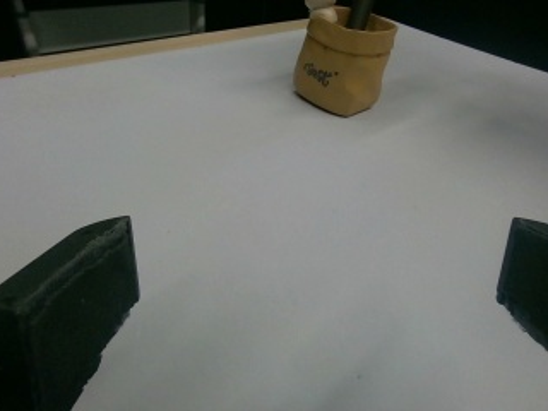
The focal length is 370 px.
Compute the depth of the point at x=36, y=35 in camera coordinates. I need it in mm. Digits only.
1439
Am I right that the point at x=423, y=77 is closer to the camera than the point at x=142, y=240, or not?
nope
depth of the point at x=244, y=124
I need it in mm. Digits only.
318
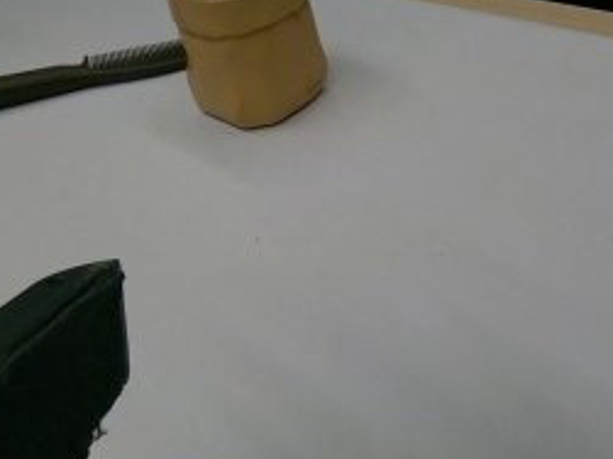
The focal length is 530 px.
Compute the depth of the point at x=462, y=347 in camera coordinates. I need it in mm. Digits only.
192
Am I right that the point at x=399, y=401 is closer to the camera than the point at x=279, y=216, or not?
yep
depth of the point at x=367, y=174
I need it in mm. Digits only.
274
